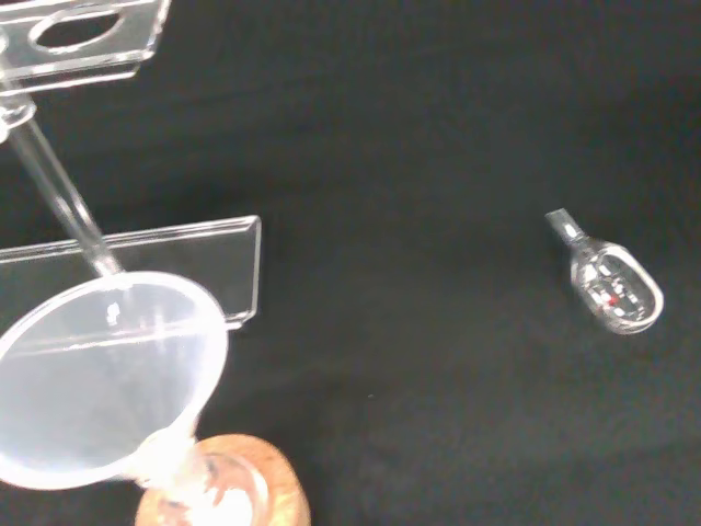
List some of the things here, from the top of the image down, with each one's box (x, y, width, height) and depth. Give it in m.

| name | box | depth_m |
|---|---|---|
| small clear scoop | [545, 209, 119, 125] | 0.406 |
| translucent plastic funnel | [0, 272, 228, 218] | 0.260 |
| round cork stand | [136, 435, 175, 91] | 0.319 |

